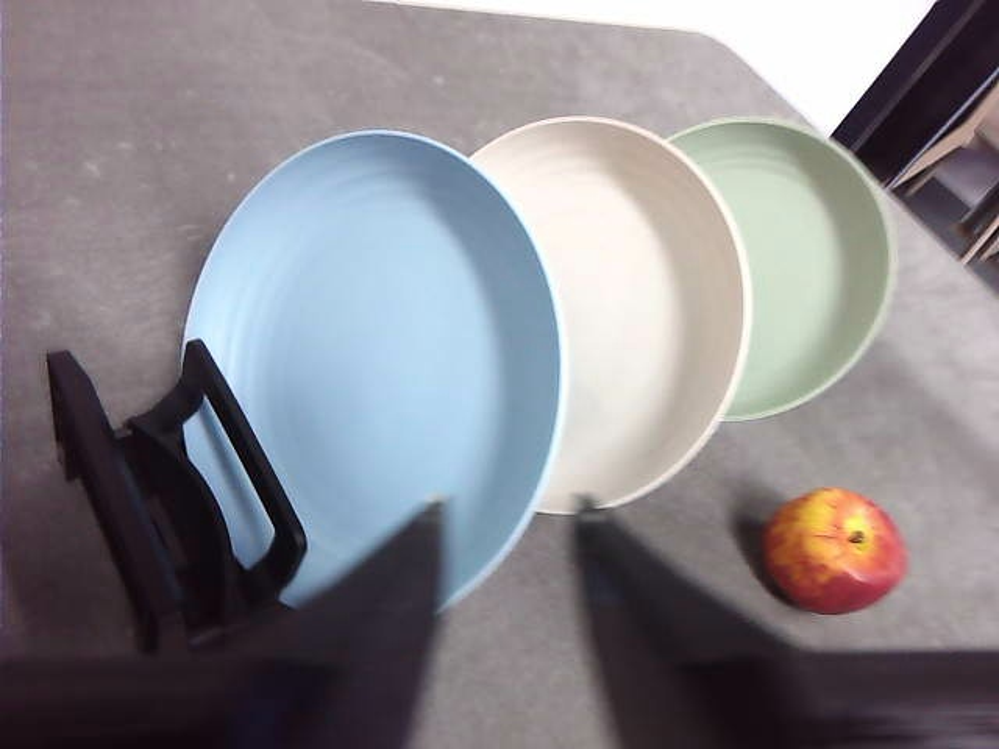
(1) Which way, closer to the camera or farther from it, must the green plate near (803, 202) be carried to arrive at the blue plate near (372, 308)?
Solution: Closer.
(2) which way should the green plate near (803, 202) move sideways to be horizontally centered in the image? one word please.
Solution: Left.
(3) Is a gripper opening of 20 cm wide enough to fit around the apple?
Solution: Yes.
(4) Quick one: in the image, is the blue plate near (372, 308) right of the apple or left of it?
Solution: Left.
(5) Relative to the cream-white plate near (636, 237), which way is the apple in the photo: right or left?
Solution: Right.
